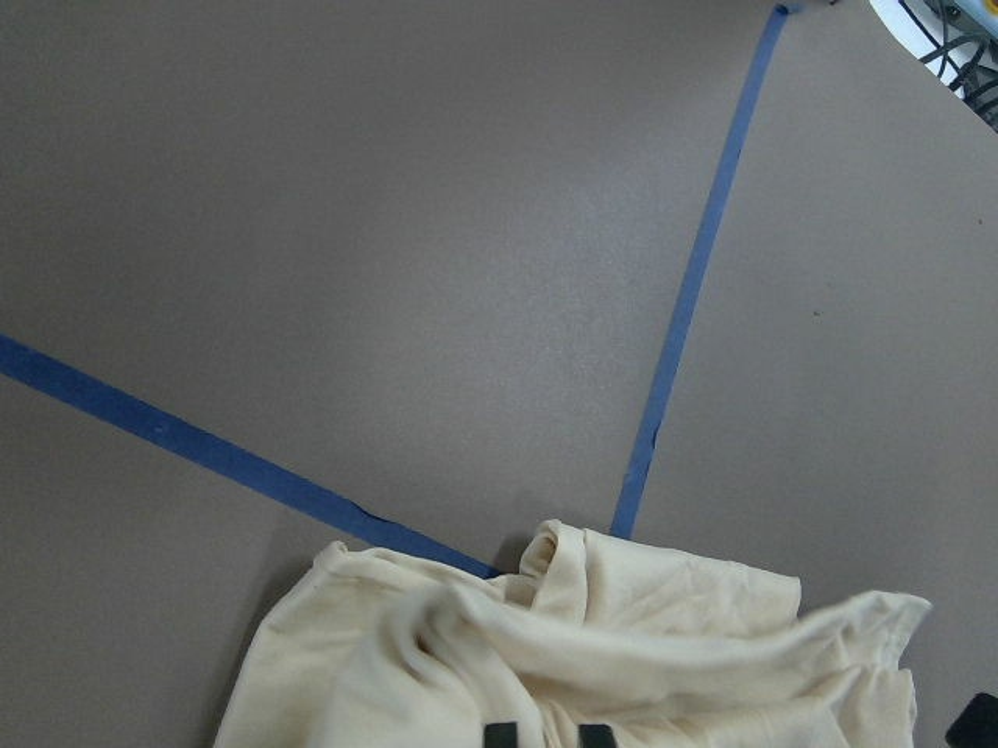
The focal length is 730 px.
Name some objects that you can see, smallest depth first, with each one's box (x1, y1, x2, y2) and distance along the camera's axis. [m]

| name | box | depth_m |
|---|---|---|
| blue tape | [0, 335, 499, 577] | 0.209 |
| blue tape | [610, 5, 795, 538] | 0.293 |

